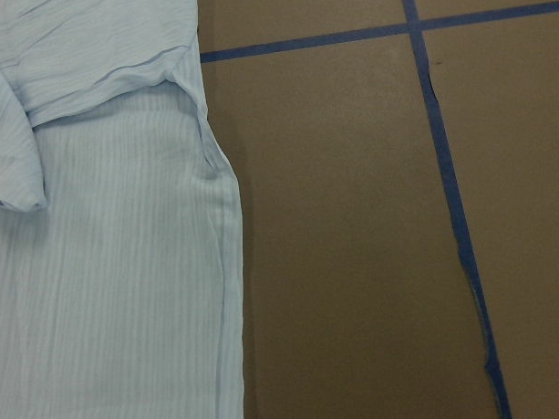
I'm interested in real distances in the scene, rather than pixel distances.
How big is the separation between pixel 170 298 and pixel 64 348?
0.077 metres

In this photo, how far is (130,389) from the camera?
0.885ft

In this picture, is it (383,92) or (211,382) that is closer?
(211,382)

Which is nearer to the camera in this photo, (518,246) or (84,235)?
(518,246)

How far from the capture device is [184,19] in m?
0.364

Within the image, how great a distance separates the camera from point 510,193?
283mm

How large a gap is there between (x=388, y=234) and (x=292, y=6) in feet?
0.697

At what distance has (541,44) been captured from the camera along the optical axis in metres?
0.319

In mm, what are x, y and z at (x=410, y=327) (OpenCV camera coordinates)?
(82, 74, 263)

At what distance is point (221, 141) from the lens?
32.3 centimetres

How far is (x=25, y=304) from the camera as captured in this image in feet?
0.973

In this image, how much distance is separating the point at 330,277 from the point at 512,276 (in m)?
0.114

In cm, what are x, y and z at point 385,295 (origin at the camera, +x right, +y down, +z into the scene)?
(6.8, 5.5, 27.1)

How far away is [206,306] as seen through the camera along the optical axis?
0.924 ft

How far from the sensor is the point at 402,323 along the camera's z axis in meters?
0.264

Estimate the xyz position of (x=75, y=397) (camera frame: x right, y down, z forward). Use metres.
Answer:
(-0.132, 0.121, 0.272)

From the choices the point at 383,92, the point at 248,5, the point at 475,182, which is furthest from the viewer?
the point at 248,5

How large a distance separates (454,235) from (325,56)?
171 millimetres

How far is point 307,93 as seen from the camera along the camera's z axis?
0.328 meters

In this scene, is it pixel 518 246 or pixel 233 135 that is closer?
pixel 518 246

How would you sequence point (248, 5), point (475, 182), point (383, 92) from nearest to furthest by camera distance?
point (475, 182) → point (383, 92) → point (248, 5)

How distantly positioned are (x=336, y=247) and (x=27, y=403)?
0.226m

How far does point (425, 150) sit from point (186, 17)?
23.1 centimetres
